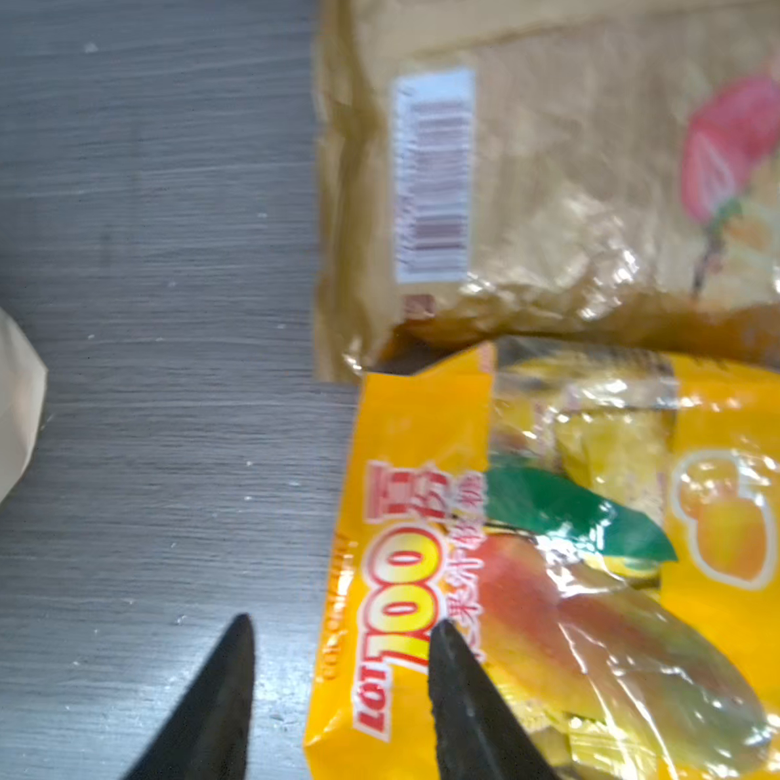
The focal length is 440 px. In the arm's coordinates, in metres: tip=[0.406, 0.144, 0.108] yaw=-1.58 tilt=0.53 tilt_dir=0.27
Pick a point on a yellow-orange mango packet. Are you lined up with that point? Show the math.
Yellow-orange mango packet: pixel (645, 515)
Spot straight below the gripper: (360, 579)
Error right in the picture ≈ 0.080 m
Error up in the picture ≈ 0.019 m
Picture right, in the arm's axes = (cos(yaw), sin(yaw)) = (cos(-1.58), sin(-1.58)) = (-0.009, -1.000)
Picture up, in the arm's axes = (-sin(yaw), cos(yaw)) = (1.000, -0.009)
Move = error right × picture right + error up × picture up = 0.080 × (-0.009, -1.000) + 0.019 × (1.000, -0.009) = (0.018, -0.080) m
Goal = tip + move = (0.406, 0.144) + (0.018, -0.080) = (0.424, 0.064) m
Length of the move = √(0.018² + (-0.080)²) = 0.082 m
Lined up (within 0.02 m)? 0.082 ≥ 0.02, so no
